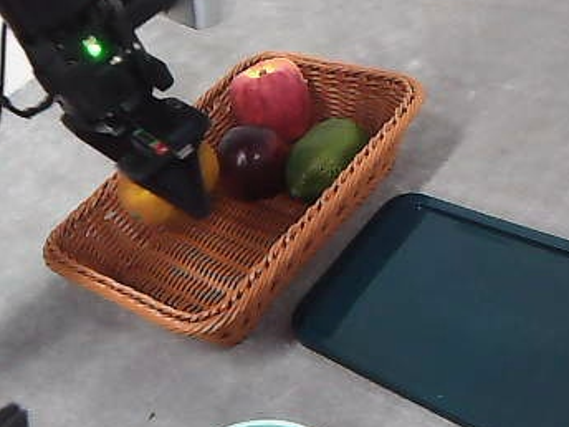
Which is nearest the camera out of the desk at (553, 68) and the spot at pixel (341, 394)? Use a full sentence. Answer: Of the desk at (553, 68) and the spot at pixel (341, 394), the lower depth value goes to the spot at pixel (341, 394).
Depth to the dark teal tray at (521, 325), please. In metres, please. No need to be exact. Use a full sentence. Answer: Along the camera's viewing axis, the dark teal tray at (521, 325) is 0.48 m out.
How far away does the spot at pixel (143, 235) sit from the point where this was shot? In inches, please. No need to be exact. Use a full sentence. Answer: The camera sees the spot at pixel (143, 235) at a depth of 25 in.
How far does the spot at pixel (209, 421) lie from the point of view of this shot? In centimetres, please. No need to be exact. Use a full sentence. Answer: Relative to the camera, the spot at pixel (209, 421) sits at a depth of 49 cm.
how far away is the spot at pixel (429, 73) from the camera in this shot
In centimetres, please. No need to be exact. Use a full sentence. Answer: The distance from the camera to the spot at pixel (429, 73) is 72 cm.
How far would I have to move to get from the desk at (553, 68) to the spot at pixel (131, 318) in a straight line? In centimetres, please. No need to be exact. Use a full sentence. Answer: The direct distance between the desk at (553, 68) and the spot at pixel (131, 318) works out to 43 cm.
